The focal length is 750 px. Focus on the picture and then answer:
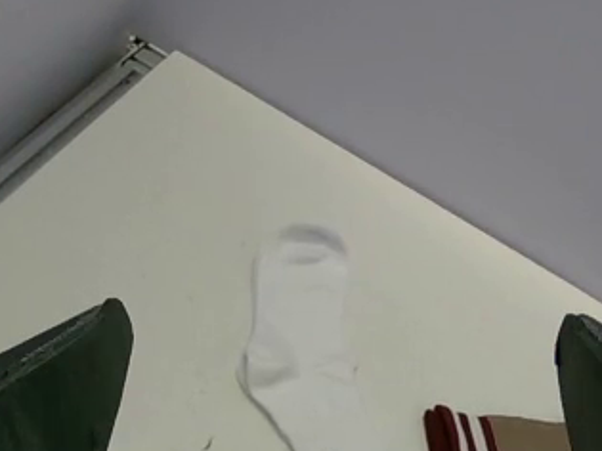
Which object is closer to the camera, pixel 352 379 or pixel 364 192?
pixel 352 379

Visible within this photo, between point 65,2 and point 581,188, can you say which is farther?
point 581,188

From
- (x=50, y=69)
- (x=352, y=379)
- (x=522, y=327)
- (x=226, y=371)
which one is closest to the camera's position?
(x=226, y=371)

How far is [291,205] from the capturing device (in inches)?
27.79

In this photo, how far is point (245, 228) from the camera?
2.176 feet

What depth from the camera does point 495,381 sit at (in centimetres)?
65.7

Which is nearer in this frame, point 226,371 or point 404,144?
point 226,371

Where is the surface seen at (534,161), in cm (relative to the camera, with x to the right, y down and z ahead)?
(23.7, -6.5, 74.2)

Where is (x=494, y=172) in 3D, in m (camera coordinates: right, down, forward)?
(0.201, -0.055, 0.765)

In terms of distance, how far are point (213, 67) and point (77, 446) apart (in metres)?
0.712

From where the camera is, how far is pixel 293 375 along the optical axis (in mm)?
575

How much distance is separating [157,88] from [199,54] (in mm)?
84

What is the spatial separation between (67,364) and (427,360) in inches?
21.48

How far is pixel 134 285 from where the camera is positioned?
57.6 cm

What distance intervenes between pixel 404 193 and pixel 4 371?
0.700 meters

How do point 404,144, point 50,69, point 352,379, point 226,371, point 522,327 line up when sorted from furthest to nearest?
point 404,144 → point 522,327 → point 50,69 → point 352,379 → point 226,371

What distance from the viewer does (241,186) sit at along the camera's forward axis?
0.698 meters

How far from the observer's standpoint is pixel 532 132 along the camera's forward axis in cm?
72.5

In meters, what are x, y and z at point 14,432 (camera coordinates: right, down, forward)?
(-0.039, 0.029, 0.106)

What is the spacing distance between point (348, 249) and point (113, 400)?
1.826 ft

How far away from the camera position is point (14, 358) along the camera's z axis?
0.116 metres

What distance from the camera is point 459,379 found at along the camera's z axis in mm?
642

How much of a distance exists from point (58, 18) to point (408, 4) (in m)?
0.305
